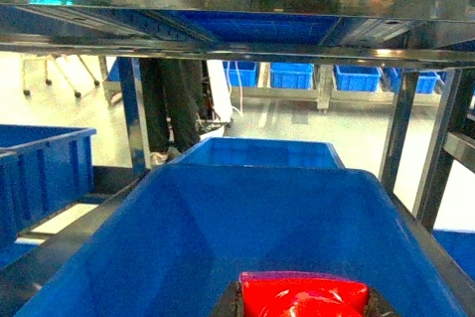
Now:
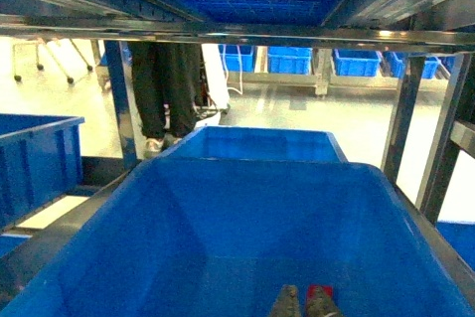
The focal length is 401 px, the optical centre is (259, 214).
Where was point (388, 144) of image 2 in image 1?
[385, 155]
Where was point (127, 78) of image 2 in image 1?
[138, 92]
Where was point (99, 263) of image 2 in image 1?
[119, 256]
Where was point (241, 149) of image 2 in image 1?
[245, 159]
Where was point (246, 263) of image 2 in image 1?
[250, 264]
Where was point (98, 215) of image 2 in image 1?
[115, 215]
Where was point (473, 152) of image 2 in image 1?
[466, 162]
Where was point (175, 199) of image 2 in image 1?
[184, 203]
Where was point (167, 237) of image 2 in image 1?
[176, 239]
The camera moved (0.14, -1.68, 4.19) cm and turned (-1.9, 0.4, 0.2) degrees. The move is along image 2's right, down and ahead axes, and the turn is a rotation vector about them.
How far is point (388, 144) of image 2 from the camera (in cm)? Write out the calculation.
Match in image 1: (385, 155)
Lens distortion: small
With the camera's turn undone = (385, 155) rotated by (1.9, -0.4, -0.2) degrees = (382, 141)
Disparity in x = 382 − 388 = -6 px, too small to triangulate
Depth by eye ≈ 98.3 cm
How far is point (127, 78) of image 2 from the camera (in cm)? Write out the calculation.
Match in image 1: (138, 92)
Lens distortion: small
With the camera's turn undone = (138, 92) rotated by (1.9, -0.4, -0.2) degrees = (133, 77)
Disparity in x = 133 − 127 = 6 px, too small to triangulate
Depth by eye ≈ 95.1 cm
